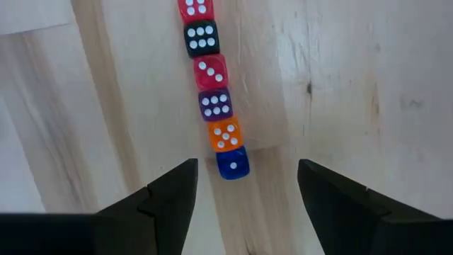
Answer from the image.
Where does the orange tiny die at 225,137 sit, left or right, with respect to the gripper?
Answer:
left
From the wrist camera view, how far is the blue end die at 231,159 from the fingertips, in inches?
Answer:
0.5 inches
